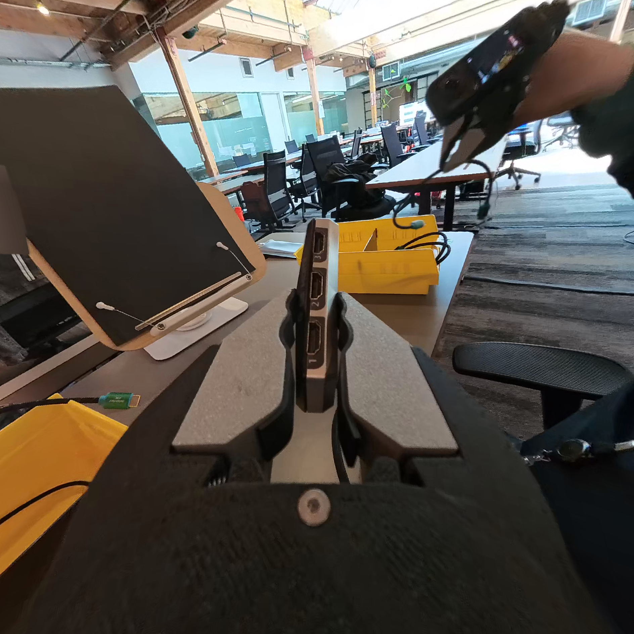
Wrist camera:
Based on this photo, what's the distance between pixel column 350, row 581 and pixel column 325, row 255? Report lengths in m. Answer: 0.116 metres
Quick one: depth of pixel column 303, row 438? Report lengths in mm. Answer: 336 millimetres
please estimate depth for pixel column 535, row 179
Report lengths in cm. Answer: 366.7 centimetres
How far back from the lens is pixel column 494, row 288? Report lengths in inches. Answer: 71.8 inches
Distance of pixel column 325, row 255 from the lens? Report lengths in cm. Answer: 13.3 centimetres
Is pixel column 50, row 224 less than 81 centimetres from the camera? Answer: yep
